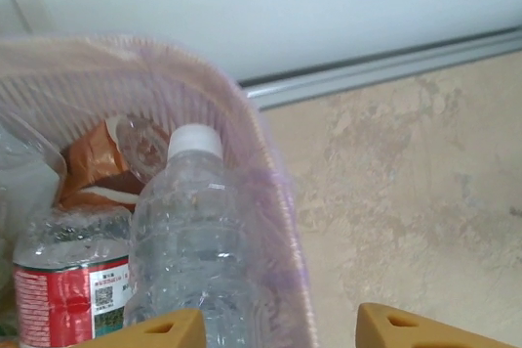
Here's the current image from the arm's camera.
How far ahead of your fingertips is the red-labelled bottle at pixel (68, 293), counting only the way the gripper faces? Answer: Approximately 2.9 in.
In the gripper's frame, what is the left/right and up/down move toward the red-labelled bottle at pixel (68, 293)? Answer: Left 4.0 in and down 2.3 in.
